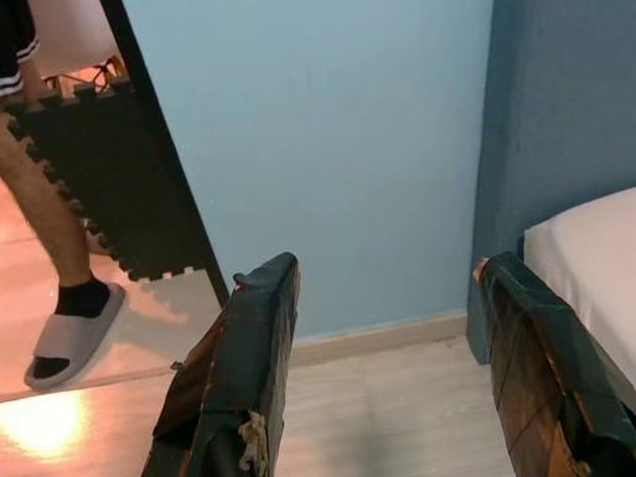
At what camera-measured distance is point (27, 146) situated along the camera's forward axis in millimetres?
824

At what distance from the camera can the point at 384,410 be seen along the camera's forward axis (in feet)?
2.926

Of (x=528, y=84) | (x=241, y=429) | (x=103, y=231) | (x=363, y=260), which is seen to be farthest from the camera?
(x=103, y=231)

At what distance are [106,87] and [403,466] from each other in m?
0.759

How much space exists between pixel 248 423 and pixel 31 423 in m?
1.084

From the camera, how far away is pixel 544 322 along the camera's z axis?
0.250 feet

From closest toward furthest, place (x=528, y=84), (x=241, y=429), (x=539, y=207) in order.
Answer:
(x=241, y=429), (x=528, y=84), (x=539, y=207)

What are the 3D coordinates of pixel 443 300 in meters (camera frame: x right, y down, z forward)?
(0.224, 0.109, 0.896)

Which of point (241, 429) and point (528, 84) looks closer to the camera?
point (241, 429)

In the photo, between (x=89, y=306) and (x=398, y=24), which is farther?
(x=89, y=306)

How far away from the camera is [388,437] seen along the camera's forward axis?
861 millimetres

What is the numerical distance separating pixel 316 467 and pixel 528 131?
0.623m

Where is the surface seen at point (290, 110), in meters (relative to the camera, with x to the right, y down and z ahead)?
(-0.033, -0.161, 0.630)

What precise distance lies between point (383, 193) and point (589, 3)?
35.4cm

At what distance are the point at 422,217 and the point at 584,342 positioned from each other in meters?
0.705

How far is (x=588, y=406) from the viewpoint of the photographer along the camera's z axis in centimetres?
6.4

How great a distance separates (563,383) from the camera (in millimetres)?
67

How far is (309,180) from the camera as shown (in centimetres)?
70.4

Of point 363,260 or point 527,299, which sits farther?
point 363,260

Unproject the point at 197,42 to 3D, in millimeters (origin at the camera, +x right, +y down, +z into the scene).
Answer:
(-136, -223, 567)

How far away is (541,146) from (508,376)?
552 millimetres

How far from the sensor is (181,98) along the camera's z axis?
0.613 meters

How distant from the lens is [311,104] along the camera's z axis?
62.6 centimetres
